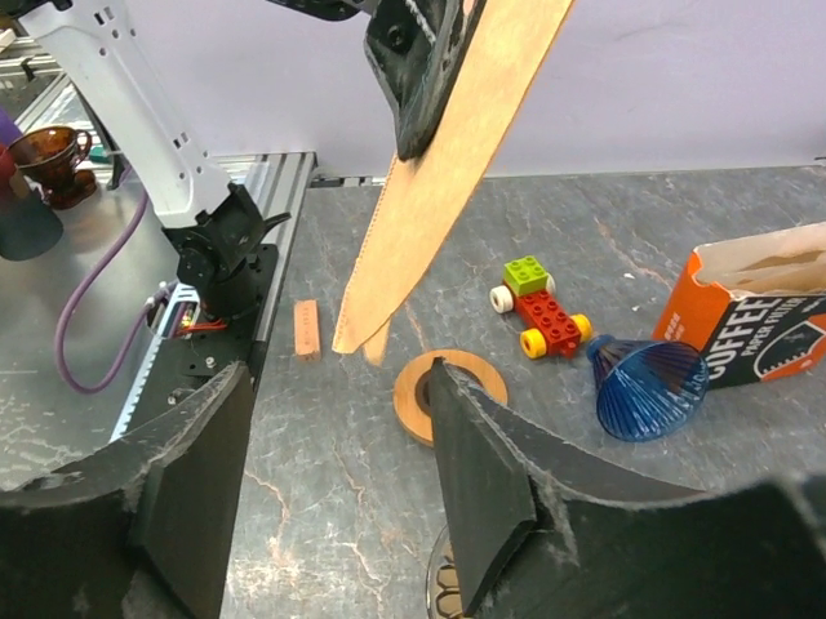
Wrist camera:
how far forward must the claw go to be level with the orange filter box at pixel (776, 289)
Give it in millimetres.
Roughly 191mm.
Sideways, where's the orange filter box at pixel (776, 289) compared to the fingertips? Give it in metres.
Something like 0.322m to the right.
